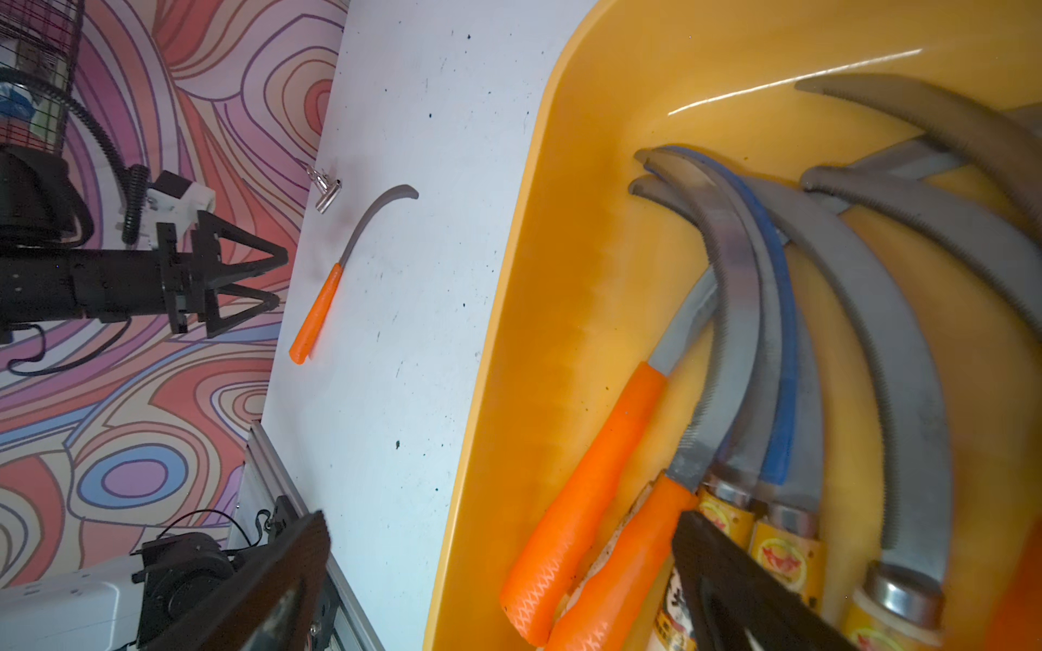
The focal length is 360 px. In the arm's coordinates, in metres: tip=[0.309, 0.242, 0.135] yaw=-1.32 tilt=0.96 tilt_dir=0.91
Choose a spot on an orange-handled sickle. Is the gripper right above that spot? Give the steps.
Orange-handled sickle: pixel (544, 570)
Where the gripper would land: (645, 487)
Error right in the picture: about -0.056 m
Error up in the picture: about -0.044 m
Picture right, in the arm's axes = (cos(yaw), sin(yaw)) = (cos(-1.32), sin(-1.32)) = (0.248, -0.969)
Picture up, in the arm's axes = (-sin(yaw), cos(yaw)) = (0.969, 0.248)
Move = error right * picture right + error up * picture up = -0.056 * (0.248, -0.969) + (-0.044) * (0.969, 0.248) = (-0.057, 0.043) m
New position = tip + move = (0.309, 0.242) + (-0.057, 0.043) = (0.252, 0.285) m
Distance to move = sqrt((-0.057)^2 + 0.043^2) = 0.071 m
Lined up (within 0.02 m)? 0.071 >= 0.02, so no
